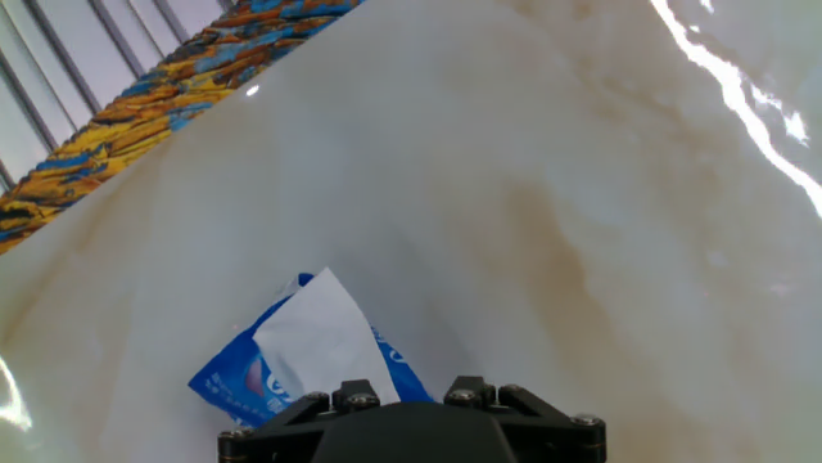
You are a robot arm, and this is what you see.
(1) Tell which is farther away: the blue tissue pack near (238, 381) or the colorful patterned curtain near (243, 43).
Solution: colorful patterned curtain
